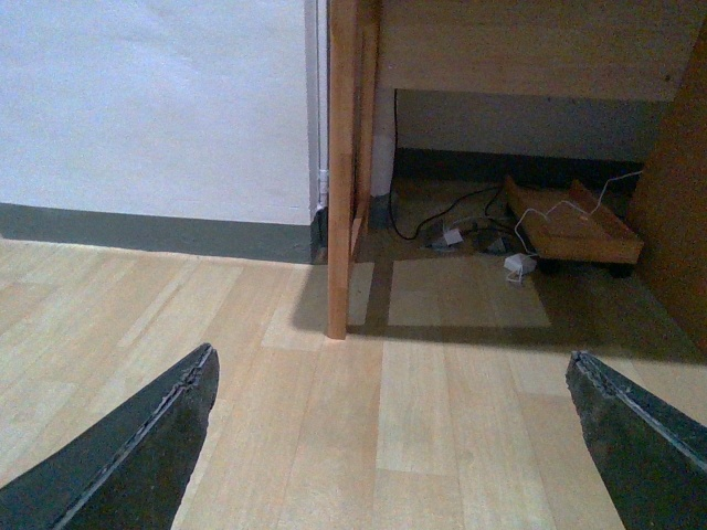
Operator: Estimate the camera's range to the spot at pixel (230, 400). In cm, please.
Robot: Its depth is about 73.9 cm.
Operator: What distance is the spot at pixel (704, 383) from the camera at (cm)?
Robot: Somewhere near 79.3 cm.
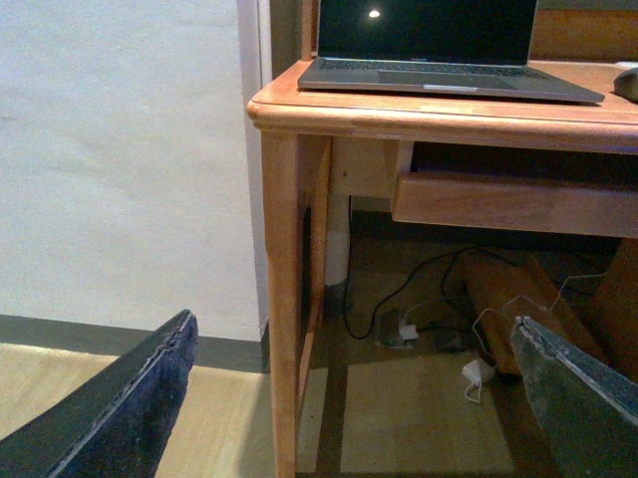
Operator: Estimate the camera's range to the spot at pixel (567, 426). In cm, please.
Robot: Its depth is about 8.2 cm.
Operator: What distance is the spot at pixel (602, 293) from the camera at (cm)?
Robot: Somewhere near 104.7 cm.
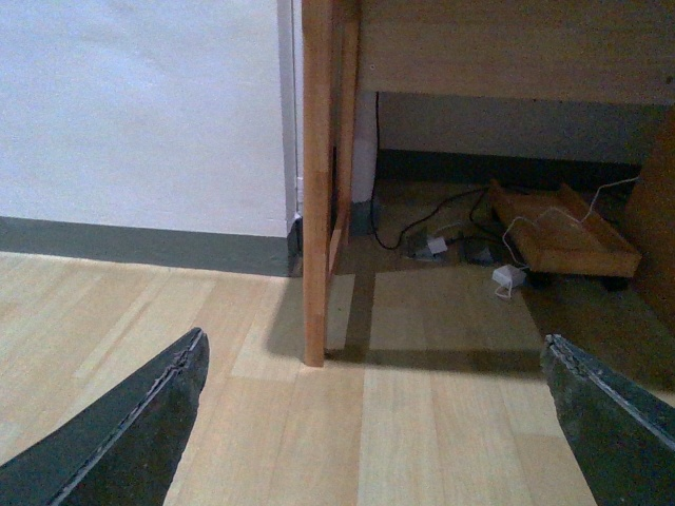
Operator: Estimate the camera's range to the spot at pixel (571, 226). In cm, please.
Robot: Its depth is about 117.4 cm.
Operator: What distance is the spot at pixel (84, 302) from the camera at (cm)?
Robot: Somewhere near 94.2 cm.
